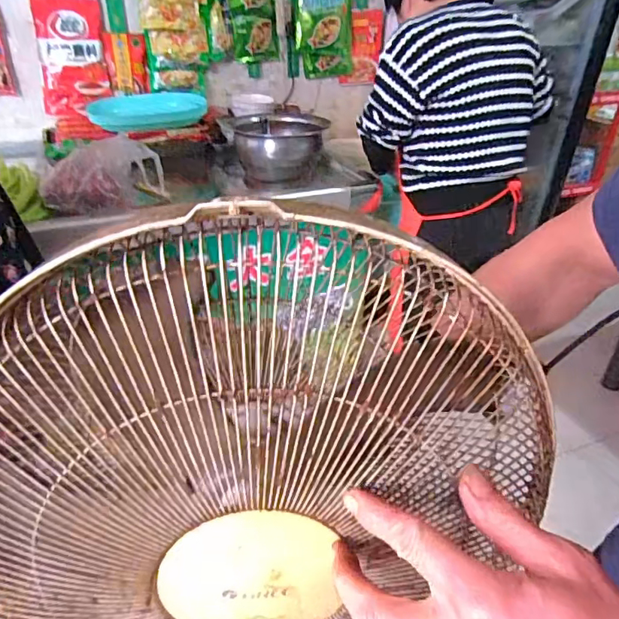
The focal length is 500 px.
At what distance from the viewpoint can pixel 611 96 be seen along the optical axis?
6.398 feet

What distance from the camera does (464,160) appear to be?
46.84 inches

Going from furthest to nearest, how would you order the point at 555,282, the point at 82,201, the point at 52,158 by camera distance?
1. the point at 52,158
2. the point at 82,201
3. the point at 555,282

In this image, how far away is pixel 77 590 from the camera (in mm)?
317

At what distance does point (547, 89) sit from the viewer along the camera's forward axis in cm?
128.6

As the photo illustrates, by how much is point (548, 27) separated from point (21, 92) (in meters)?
1.627

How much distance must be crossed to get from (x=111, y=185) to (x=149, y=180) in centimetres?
9.1

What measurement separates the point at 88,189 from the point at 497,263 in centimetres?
95.1

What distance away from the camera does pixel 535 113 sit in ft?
4.144

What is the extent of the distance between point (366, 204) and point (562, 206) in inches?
42.23

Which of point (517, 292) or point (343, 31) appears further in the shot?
point (343, 31)

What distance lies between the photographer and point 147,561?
306 mm

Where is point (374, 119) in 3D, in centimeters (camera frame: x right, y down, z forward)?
(15.9, -46.9, 122.1)

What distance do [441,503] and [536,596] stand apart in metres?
0.104

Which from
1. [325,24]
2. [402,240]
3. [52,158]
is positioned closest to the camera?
[402,240]

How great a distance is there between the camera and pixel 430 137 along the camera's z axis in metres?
1.207

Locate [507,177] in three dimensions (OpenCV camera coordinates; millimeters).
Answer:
(484, -328, 1236)

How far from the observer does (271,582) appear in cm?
31.5

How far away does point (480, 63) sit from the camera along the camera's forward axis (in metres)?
1.126

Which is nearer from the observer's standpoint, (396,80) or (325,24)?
(396,80)

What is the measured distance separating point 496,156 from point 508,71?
0.632 feet

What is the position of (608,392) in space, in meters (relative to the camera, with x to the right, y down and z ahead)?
(1.016, 0.281, 1.760)

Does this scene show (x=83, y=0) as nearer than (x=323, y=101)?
Yes
